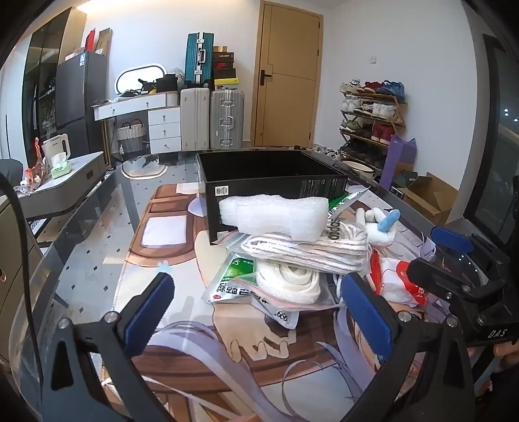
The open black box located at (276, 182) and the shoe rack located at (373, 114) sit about 1.660 m from each other.
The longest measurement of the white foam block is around 0.088 m.
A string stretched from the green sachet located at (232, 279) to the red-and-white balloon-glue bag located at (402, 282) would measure 0.156 m.
